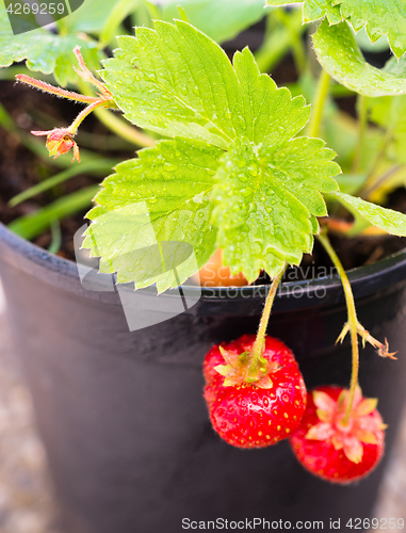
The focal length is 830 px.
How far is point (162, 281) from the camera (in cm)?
23.4
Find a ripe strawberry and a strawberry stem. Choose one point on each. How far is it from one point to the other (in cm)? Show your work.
Ripe strawberry: at (254, 399), depth ~ 23.2 cm
Strawberry stem: at (352, 320), depth ~ 23.6 cm
Offset in the image plane ~ 3.6 cm
Depth offset = 23.6 - 23.2 = 0.4 cm
Total distance = sqrt(offset in the image plane**2 + depth offset**2) = sqrt(3.6**2 + 0.4**2) = 3.6 cm
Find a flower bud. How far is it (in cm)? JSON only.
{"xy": [60, 143], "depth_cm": 20.6}
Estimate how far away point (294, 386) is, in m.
0.236
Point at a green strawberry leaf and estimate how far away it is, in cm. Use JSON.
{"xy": [238, 143], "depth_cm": 22.3}
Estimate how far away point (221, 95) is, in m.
0.230
